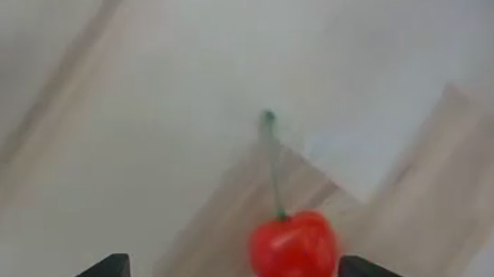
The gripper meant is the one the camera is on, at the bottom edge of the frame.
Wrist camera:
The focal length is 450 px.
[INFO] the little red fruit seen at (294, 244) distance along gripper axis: 1.8 cm
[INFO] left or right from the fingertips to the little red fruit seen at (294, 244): right
